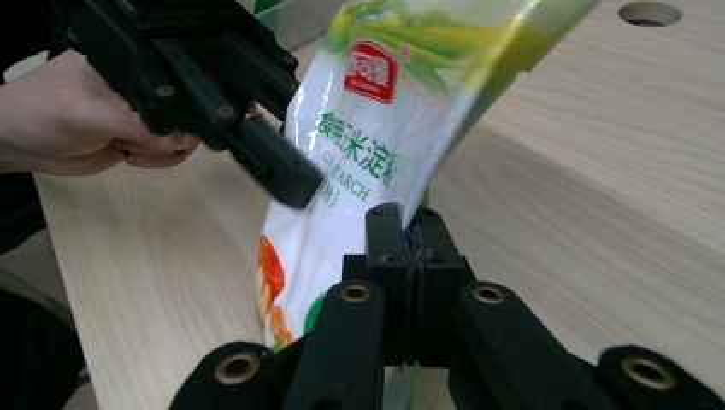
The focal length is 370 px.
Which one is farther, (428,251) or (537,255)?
(537,255)

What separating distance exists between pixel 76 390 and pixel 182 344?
0.656ft

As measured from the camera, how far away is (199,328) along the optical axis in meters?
0.22

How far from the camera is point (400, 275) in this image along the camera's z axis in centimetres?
7.5

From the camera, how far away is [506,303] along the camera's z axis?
67 millimetres

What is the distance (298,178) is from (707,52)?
33.9 centimetres

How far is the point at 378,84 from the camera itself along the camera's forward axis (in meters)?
0.11

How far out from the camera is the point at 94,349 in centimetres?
21.9

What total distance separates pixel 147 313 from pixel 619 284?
0.27 m

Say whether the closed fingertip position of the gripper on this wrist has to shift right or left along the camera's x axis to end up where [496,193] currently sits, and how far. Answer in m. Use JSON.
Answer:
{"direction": "right", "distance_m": 0.078}

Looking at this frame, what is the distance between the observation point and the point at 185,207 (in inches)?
10.98

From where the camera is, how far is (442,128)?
0.09 metres

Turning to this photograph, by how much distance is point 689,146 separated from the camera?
9.20 inches

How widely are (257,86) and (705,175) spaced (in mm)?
264

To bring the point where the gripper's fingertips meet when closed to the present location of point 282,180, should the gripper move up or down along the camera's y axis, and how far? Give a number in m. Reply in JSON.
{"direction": "up", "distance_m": 0.019}

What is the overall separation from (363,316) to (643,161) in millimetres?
251

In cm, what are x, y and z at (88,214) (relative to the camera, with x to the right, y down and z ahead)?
(-21.6, 0.6, 29.2)

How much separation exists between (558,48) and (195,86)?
0.997 feet

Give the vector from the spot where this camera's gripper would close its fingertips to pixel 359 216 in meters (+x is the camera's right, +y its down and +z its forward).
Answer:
(-0.009, -0.005, 0.007)

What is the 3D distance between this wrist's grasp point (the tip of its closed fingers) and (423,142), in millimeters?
31

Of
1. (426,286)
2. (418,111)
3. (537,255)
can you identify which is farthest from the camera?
(537,255)

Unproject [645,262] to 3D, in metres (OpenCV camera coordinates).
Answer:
(0.150, 0.030, 0.194)

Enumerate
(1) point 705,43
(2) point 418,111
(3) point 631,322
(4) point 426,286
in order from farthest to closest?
(1) point 705,43 > (3) point 631,322 > (2) point 418,111 > (4) point 426,286

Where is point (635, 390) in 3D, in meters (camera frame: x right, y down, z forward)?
(0.038, 0.025, 0.051)

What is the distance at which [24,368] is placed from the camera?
0.29 metres

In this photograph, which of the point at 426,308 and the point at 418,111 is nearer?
the point at 426,308
